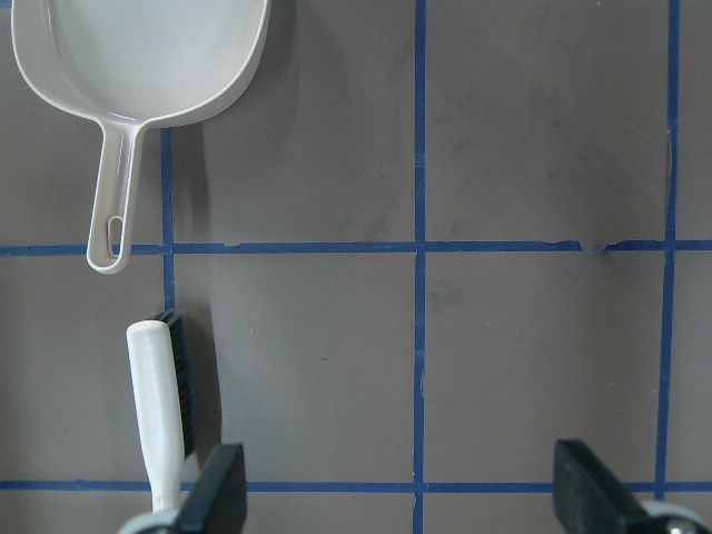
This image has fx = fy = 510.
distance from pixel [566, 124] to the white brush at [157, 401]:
18in
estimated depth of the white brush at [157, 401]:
18in
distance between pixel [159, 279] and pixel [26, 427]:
8in
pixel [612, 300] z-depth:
19in
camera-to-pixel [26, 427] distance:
20in
